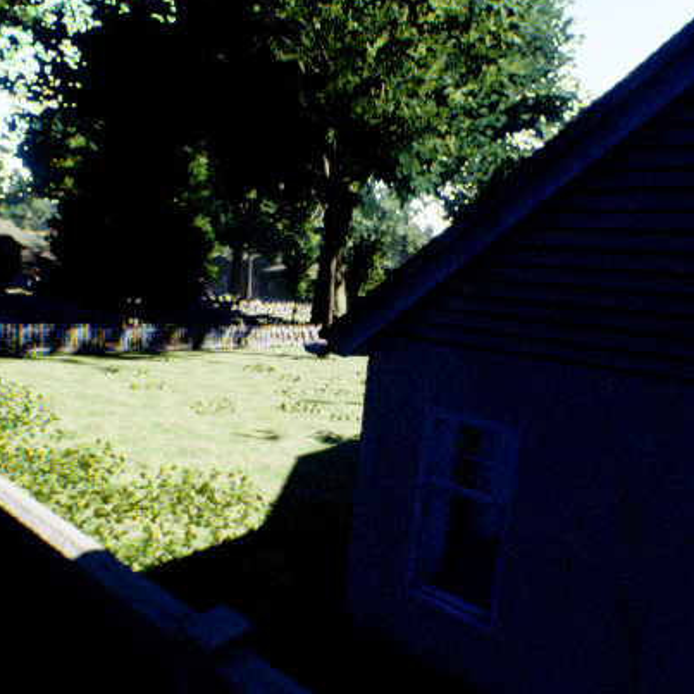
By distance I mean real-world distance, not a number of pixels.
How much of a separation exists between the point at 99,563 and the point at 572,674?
15.8ft

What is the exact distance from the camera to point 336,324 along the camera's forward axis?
5677mm

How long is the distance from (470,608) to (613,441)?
2306 millimetres

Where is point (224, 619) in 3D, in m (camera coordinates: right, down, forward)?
(-1.04, 2.36, 4.76)

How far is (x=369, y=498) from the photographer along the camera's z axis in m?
6.09

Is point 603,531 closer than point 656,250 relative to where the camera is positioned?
No

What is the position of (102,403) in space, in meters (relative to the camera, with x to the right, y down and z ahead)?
(-6.84, 1.63, 15.99)

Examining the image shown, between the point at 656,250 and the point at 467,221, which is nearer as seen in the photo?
the point at 656,250

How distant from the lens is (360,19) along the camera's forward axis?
22478mm

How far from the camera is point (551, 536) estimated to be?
15.6 ft

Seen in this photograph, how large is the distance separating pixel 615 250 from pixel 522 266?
793mm

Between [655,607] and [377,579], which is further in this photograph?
[377,579]

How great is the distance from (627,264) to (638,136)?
994 millimetres

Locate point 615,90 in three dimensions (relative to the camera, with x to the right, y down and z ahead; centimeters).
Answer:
(195, -184, 392)

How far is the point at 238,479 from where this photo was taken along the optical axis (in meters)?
10.9

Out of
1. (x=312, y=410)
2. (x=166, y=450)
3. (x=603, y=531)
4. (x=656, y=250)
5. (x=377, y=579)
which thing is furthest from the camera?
(x=312, y=410)

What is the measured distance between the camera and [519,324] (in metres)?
4.93

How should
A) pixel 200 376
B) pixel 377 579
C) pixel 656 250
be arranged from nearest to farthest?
pixel 656 250 → pixel 377 579 → pixel 200 376

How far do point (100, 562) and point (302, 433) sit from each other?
8861 millimetres

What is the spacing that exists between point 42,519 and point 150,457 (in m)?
5.03

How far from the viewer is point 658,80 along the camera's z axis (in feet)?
12.5

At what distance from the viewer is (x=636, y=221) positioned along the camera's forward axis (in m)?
4.28

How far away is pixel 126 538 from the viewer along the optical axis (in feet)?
27.0
